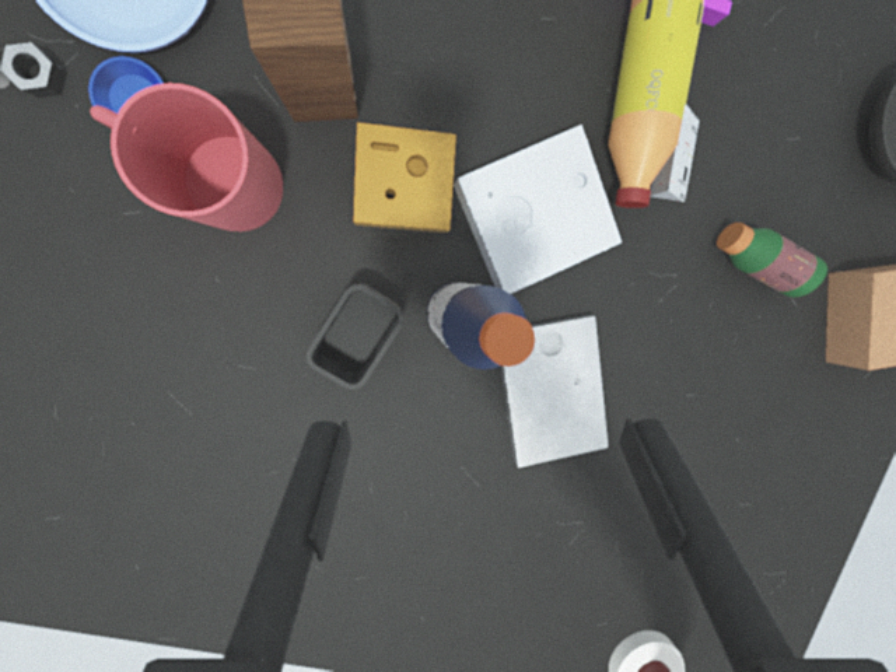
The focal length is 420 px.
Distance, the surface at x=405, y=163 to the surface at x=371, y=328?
6.2 inches

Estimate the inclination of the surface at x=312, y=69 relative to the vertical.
0 deg

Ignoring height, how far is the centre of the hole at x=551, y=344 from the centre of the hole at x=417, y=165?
8.6 inches

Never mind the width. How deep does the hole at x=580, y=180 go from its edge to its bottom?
0.2 inches

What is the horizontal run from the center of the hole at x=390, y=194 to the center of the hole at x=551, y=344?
8.5 inches

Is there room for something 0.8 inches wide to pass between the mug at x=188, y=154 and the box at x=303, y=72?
yep

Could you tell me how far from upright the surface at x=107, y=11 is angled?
90 deg

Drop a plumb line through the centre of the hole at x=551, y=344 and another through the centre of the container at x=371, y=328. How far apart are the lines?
7.7 inches

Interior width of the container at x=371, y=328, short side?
1.9 inches

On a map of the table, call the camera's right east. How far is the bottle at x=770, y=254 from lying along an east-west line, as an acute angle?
25 deg

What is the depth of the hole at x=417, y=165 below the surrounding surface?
0.6 inches

